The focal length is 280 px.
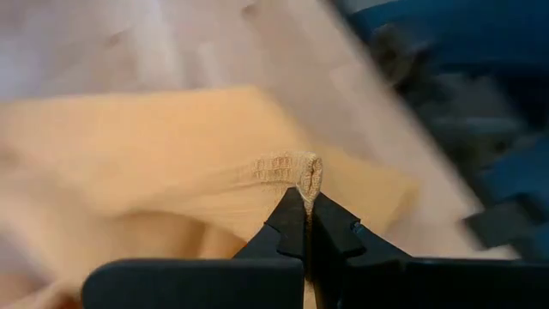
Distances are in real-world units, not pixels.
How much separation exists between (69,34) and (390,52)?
16.61 inches

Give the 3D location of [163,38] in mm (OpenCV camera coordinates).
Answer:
(-148, -155, 359)

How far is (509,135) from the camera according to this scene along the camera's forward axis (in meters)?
0.24

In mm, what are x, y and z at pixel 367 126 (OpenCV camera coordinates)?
(89, -30, 273)

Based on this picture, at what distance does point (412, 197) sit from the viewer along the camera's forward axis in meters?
0.24

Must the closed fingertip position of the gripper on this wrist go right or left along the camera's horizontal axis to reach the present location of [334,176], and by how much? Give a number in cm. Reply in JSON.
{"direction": "right", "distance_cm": 4.2}

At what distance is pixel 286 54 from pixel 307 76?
0.04 meters

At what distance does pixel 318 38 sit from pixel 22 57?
0.40 meters

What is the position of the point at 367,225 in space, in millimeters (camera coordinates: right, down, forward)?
(76, 57, 231)

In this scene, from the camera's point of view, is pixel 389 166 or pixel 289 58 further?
pixel 289 58

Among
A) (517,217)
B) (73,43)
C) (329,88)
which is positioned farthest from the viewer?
(73,43)

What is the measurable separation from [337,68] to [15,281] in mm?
366

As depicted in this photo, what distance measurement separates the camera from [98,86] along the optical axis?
1.108 ft

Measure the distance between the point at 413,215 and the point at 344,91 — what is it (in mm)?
140

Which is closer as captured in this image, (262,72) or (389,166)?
(389,166)

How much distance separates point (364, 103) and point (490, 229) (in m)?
0.15

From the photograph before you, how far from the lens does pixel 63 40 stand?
0.38m

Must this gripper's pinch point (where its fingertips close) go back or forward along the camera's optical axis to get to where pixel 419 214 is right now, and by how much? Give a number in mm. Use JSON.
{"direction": "forward", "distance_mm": 123}

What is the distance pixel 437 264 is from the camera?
35mm

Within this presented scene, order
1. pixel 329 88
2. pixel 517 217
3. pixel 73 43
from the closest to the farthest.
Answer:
pixel 517 217, pixel 329 88, pixel 73 43

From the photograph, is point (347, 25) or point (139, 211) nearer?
point (139, 211)

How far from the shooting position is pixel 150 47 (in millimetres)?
354

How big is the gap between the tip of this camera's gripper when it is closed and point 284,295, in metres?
0.07

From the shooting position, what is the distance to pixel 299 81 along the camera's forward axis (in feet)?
1.00

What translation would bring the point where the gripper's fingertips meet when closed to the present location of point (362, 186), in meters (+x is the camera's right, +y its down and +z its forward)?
(0.066, 0.007, 0.137)

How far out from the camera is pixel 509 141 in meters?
0.24

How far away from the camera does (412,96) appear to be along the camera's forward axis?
26.5 centimetres
